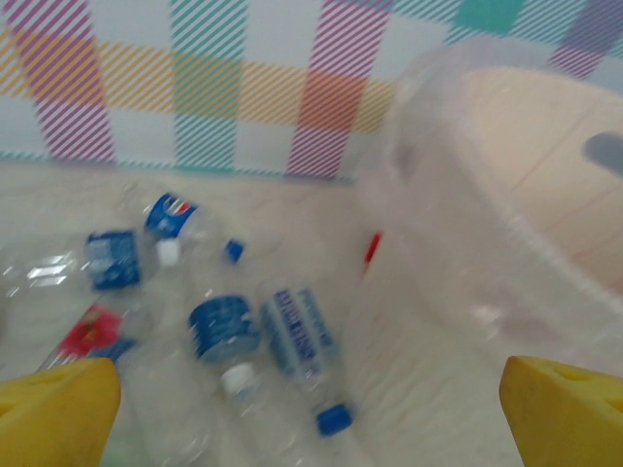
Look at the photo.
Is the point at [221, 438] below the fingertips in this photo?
yes
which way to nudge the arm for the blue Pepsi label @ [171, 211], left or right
left
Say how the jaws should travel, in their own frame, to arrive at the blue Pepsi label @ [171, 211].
15.4cm left, 9.7cm down, 33.9cm forward
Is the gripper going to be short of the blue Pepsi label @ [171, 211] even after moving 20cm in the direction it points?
yes
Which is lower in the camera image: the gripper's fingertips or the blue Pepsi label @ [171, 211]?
the gripper's fingertips
